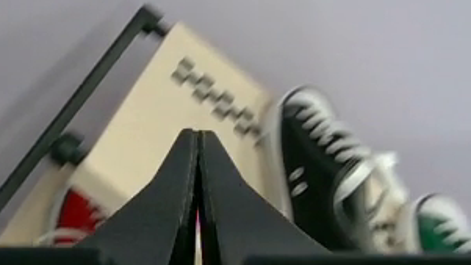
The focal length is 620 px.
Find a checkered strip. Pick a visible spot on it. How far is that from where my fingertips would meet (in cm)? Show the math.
Where the fingertips would meet: pixel (195, 151), depth ≈ 14.9 cm
Checkered strip: pixel (224, 104), depth ≈ 56.0 cm
Forward = object depth - fingertip depth = 56.0 - 14.9 = 41.1 cm
Right of the fingertips ≈ 1.7 cm
Down from the fingertips ≈ 0.8 cm
Straight-line distance = √(forward² + right² + down²) = √(41.1² + 1.7² + 0.8²) = 41.1 cm
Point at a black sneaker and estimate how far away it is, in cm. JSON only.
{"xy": [341, 193], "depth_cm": 45.0}
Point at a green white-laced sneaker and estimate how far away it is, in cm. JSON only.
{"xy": [432, 225], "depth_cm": 57.7}
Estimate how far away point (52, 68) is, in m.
0.73
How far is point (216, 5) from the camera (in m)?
0.68
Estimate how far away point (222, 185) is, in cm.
11.0
